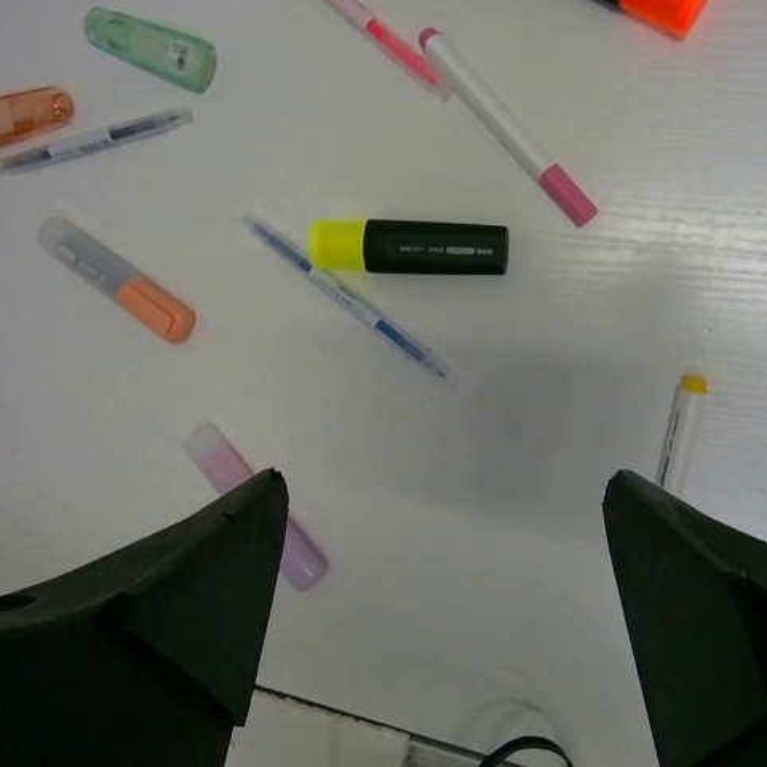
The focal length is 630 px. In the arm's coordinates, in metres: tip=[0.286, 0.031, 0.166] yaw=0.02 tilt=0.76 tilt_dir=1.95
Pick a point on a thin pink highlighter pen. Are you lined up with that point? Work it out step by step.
Thin pink highlighter pen: at (408, 56)
Going straight down, the gripper lands at: (562, 381)
Error right in the picture ≈ -0.078 m
Error up in the picture ≈ 0.162 m
Picture right, in the arm's axes = (cos(yaw), sin(yaw)) = (cos(0.02), sin(0.02)) = (1.000, 0.020)
Picture up, in the arm's axes = (-sin(yaw), cos(yaw)) = (-0.020, 1.000)
Move = error right · picture right + error up · picture up = -0.078 · (1.000, 0.020) + 0.162 · (-0.020, 1.000) = (-0.081, 0.160) m
Target = tip + move = (0.286, 0.031) + (-0.081, 0.160) = (0.205, 0.191) m
Length of the move = √((-0.081)² + 0.160²) = 0.179 m
Lined up (within 0.02 m)? 0.179 ≥ 0.02, so no
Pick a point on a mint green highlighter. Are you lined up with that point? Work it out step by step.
Mint green highlighter: at (184, 59)
Going straight down, the gripper lands at: (562, 381)
Error right in the picture ≈ -0.204 m
Error up in the picture ≈ 0.171 m
Picture right, in the arm's axes = (cos(yaw), sin(yaw)) = (cos(0.02), sin(0.02)) = (1.000, 0.020)
Picture up, in the arm's axes = (-sin(yaw), cos(yaw)) = (-0.020, 1.000)
Move = error right · picture right + error up · picture up = -0.204 · (1.000, 0.020) + 0.171 · (-0.020, 1.000) = (-0.207, 0.167) m
Target = tip + move = (0.286, 0.031) + (-0.207, 0.167) = (0.079, 0.198) m
Length of the move = √((-0.207)² + 0.167²) = 0.266 m
Lined up (within 0.02 m)? 0.266 ≥ 0.02, so no
